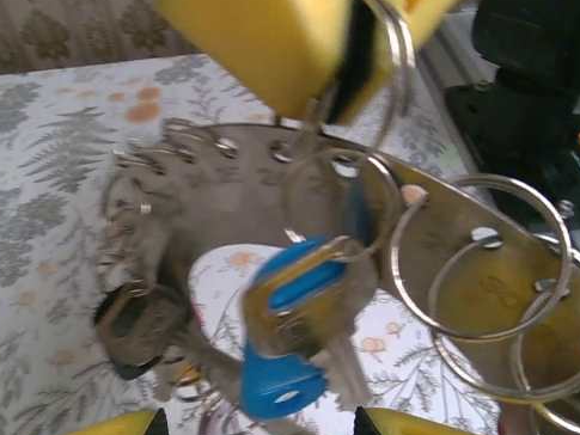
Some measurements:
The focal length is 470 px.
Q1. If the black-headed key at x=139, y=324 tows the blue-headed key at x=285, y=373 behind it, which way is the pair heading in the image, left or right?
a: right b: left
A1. b

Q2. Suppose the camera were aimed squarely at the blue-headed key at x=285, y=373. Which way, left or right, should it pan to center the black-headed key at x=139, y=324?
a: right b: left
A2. b

